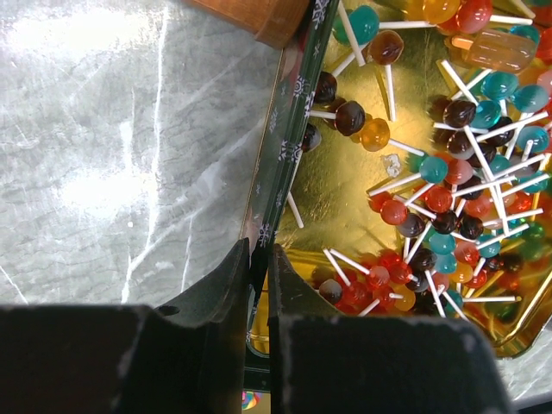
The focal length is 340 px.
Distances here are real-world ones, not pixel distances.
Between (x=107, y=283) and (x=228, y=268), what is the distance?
0.355 feet

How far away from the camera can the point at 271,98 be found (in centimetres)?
15.7

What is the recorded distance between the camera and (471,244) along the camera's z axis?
7.97 inches

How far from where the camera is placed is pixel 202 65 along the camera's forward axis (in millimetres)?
146

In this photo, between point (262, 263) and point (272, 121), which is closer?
point (262, 263)

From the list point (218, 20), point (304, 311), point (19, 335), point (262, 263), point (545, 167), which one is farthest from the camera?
point (545, 167)

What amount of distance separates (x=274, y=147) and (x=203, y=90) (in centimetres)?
4.7

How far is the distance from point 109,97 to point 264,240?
9.1cm

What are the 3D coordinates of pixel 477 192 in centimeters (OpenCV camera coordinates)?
(11.2, -0.9, 18.4)

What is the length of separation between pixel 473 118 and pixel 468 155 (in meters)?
0.02

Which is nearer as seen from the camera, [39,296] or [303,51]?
[303,51]

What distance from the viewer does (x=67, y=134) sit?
5.78 inches

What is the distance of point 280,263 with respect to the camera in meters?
0.11

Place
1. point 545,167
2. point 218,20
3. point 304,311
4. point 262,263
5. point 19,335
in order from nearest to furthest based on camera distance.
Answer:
point 19,335 < point 304,311 < point 262,263 < point 218,20 < point 545,167

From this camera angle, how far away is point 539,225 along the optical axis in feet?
0.67

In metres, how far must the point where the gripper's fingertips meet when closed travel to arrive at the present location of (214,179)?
0.04

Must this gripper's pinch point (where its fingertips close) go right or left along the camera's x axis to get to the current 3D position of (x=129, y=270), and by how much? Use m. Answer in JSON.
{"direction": "left", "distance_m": 0.072}

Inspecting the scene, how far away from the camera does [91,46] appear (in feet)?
0.44

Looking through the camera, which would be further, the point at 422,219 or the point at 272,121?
the point at 422,219

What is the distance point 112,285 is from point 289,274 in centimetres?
12.4

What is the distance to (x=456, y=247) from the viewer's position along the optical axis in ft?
0.67

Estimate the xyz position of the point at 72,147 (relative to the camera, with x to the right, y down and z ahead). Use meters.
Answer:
(-0.090, -0.028, 0.149)

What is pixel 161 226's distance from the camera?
17.4 centimetres

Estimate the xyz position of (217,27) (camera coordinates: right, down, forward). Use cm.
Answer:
(-2.4, -7.6, 14.1)

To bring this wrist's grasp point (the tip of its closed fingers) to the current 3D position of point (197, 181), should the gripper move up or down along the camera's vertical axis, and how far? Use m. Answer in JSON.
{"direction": "up", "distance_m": 0.031}

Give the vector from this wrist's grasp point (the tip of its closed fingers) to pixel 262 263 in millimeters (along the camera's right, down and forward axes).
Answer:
(2, 0, -36)

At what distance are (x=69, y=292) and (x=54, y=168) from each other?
70mm
